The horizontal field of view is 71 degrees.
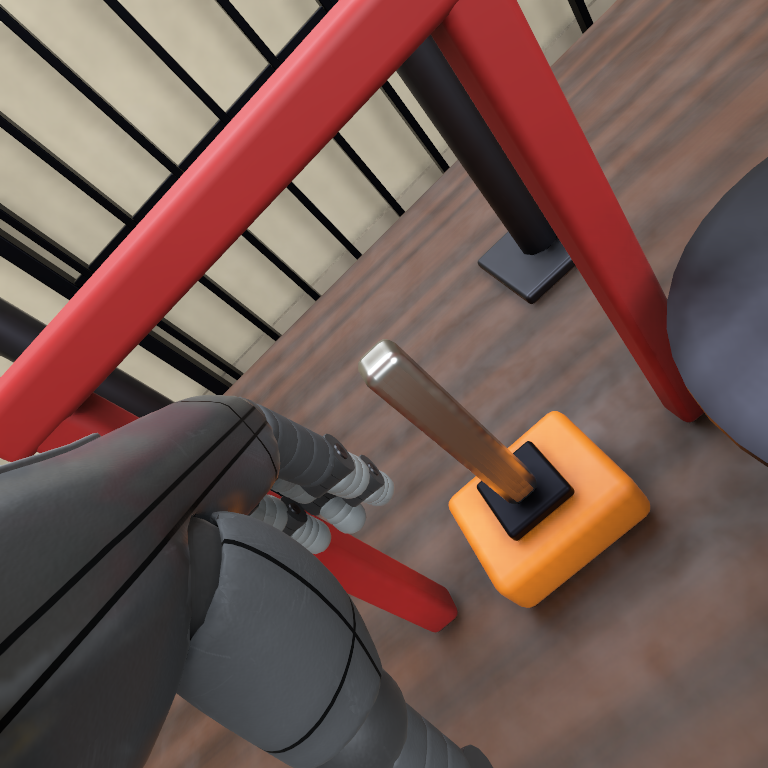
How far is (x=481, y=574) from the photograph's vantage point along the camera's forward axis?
1.182 ft

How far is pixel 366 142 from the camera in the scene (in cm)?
169.7

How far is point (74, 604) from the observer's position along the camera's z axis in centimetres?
5.3

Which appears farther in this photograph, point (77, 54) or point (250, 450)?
point (77, 54)

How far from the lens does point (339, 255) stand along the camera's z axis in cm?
186.3

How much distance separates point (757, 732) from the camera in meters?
0.23

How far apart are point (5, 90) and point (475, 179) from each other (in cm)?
150.2

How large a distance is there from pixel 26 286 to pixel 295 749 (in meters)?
1.89

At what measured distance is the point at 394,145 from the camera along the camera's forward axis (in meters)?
1.73

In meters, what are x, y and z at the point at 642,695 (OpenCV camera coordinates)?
(0.129, 0.156, 0.267)

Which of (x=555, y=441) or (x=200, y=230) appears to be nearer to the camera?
(x=200, y=230)

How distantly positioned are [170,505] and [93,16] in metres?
1.72

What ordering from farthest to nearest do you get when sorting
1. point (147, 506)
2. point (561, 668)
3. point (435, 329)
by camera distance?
point (435, 329), point (561, 668), point (147, 506)

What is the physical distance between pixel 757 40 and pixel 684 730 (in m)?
0.55

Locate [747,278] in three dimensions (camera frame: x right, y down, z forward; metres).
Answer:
(0.135, -0.039, 0.198)

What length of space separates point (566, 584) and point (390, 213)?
65.35 inches

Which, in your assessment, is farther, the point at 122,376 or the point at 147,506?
the point at 122,376

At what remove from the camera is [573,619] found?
0.31 metres

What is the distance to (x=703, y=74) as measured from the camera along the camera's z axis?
0.49 metres

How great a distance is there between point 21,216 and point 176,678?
6.002ft

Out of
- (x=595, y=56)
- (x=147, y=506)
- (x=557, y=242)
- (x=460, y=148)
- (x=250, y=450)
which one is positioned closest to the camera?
(x=147, y=506)

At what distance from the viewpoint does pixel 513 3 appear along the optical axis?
172mm

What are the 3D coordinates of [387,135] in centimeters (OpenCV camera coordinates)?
(1.1, -79.5, 170.6)
